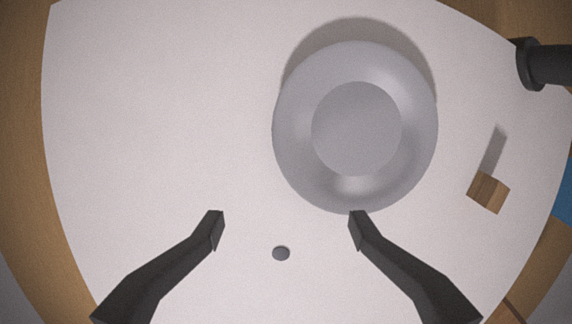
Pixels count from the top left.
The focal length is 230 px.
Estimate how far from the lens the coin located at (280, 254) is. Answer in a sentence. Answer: The camera is 28.2 centimetres from the coin located at (280, 254).
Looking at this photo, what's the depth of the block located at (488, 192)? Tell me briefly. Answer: About 22.3 centimetres from the camera.
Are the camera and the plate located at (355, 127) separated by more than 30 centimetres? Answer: Nope
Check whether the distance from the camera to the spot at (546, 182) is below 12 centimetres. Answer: Nope
